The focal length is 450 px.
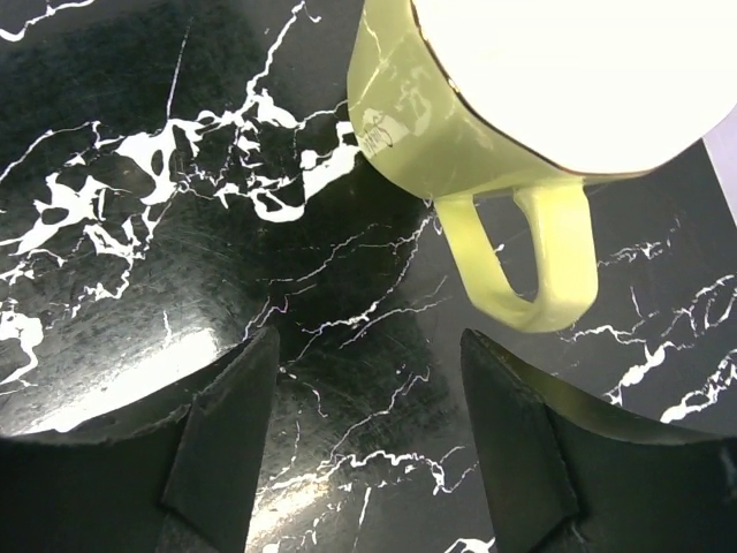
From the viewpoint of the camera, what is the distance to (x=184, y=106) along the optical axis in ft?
0.58

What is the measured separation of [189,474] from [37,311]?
13.5 cm

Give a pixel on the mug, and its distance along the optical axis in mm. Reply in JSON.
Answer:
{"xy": [462, 115], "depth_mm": 88}

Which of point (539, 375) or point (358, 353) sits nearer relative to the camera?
point (539, 375)

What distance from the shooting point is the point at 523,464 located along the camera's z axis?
90mm

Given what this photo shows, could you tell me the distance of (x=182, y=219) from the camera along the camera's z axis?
180mm

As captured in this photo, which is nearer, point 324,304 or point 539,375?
point 539,375

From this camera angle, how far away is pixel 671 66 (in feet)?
0.31

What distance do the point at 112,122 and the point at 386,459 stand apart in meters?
0.18

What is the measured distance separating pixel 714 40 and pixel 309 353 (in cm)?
16.3

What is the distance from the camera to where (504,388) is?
0.10 m

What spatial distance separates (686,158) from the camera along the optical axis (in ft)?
0.75

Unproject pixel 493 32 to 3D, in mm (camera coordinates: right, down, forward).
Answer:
(23, -47, 85)

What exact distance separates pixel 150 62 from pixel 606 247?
0.717 ft

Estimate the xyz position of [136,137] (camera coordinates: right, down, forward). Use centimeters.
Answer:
(-9.3, -5.6, 17.5)

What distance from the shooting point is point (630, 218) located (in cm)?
22.3

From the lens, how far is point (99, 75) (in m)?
0.17
